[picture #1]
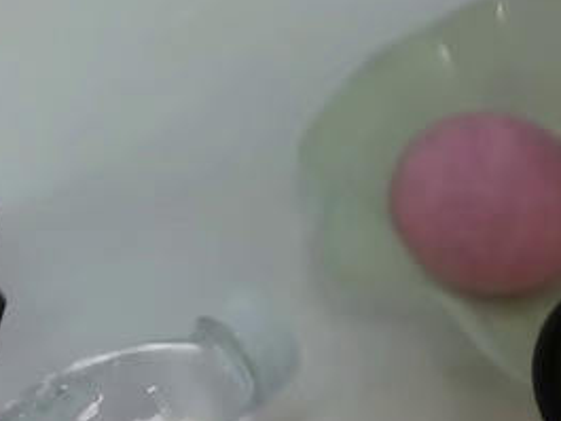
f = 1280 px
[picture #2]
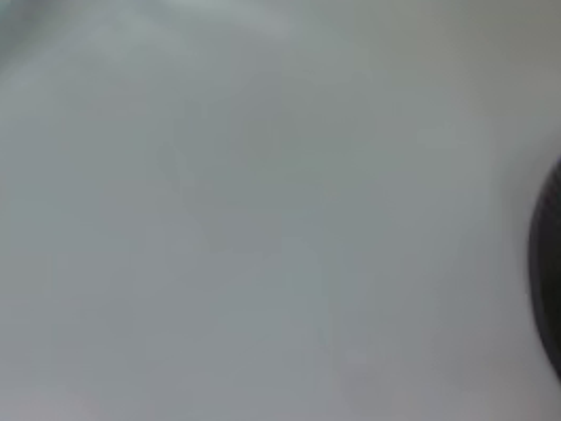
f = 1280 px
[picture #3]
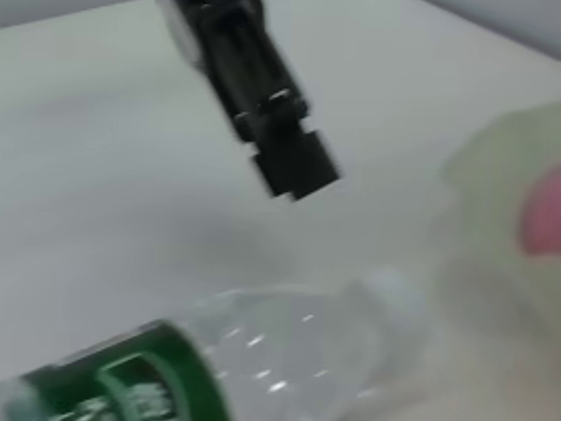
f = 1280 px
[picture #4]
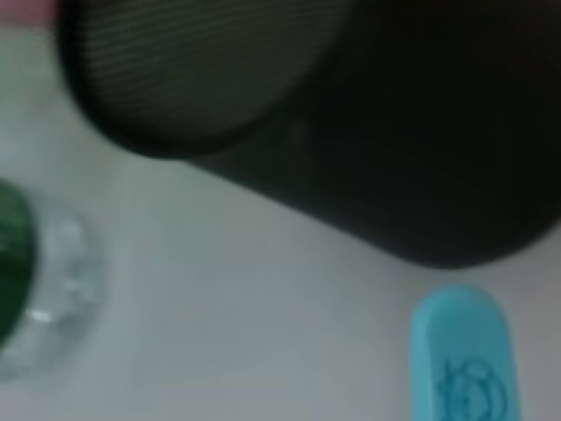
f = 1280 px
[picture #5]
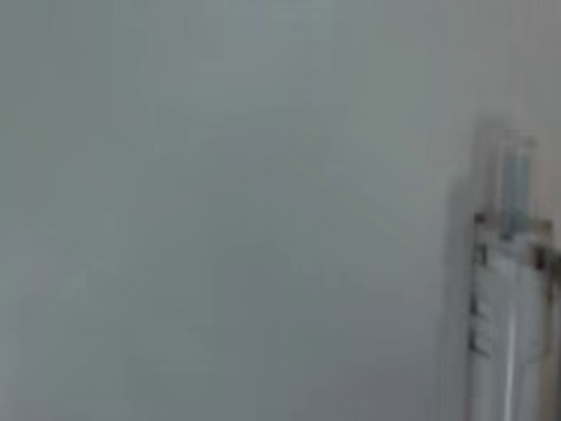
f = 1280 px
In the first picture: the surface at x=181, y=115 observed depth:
23.2 in
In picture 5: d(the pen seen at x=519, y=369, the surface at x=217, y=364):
1.7 in
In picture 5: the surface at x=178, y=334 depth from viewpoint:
7.5 in
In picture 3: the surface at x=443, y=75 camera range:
30.3 in
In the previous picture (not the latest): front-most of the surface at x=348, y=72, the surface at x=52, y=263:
the surface at x=348, y=72
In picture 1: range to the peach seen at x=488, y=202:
17.0 in
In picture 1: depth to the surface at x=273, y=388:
16.6 in
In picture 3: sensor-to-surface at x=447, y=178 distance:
20.5 in
